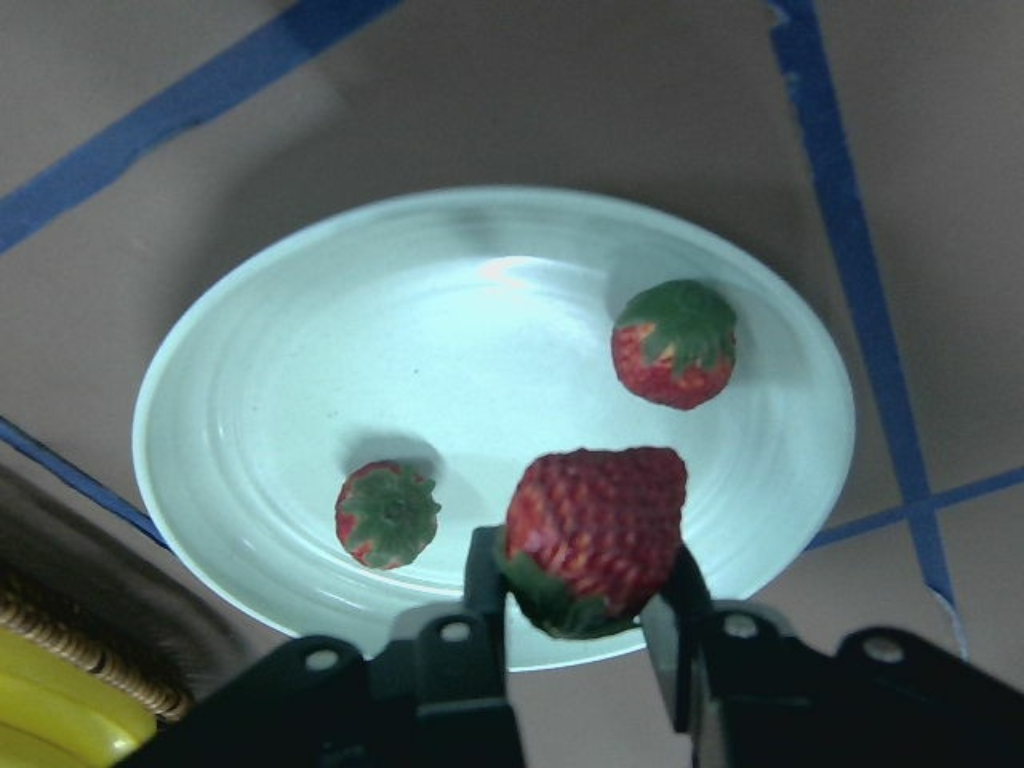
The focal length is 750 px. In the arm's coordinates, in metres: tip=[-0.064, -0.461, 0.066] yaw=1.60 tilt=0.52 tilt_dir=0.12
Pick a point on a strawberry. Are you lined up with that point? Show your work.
Strawberry: pixel (588, 543)
Spot straight below the gripper: (556, 368)
Error right in the image ≈ -0.001 m
Error up in the image ≈ 0.028 m, ignoring height (the point only appears below the landing spot because of the viewpoint)
Image right, in the arm's axes = (cos(yaw), sin(yaw)) = (cos(1.60), sin(1.60)) = (-0.029, 1.000)
Image up, in the arm's axes = (-sin(yaw), cos(yaw)) = (-1.000, -0.029)
Move = error right × image right + error up × image up = -0.001 × (-0.029, 1.000) + 0.028 × (-1.000, -0.029) = (-0.028, -0.002) m
New position = tip + move = (-0.064, -0.461) + (-0.028, -0.002) = (-0.092, -0.463) m
Length of the move = √((-0.028)² + (-0.002)²) = 0.028 m
Lined up (within 0.02 m)? 0.028 ≥ 0.02, so no
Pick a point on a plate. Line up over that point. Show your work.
Plate: pixel (428, 328)
Spot straight below the gripper: (556, 368)
Error right in the image ≈ -0.034 m
Error up in the image ≈ 0.017 m
Image right, in the arm's axes = (cos(yaw), sin(yaw)) = (cos(1.60), sin(1.60)) = (-0.029, 1.000)
Image up, in the arm's axes = (-sin(yaw), cos(yaw)) = (-1.000, -0.029)
Move = error right × image right + error up × image up = -0.034 × (-0.029, 1.000) + 0.017 × (-1.000, -0.029) = (-0.016, -0.034) m
New position = tip + move = (-0.064, -0.461) + (-0.016, -0.034) = (-0.080, -0.495) m
Length of the move = √((-0.016)² + (-0.034)²) = 0.038 m
Lined up before moving (within 0.02 m)? 0.038 ≥ 0.02, so no
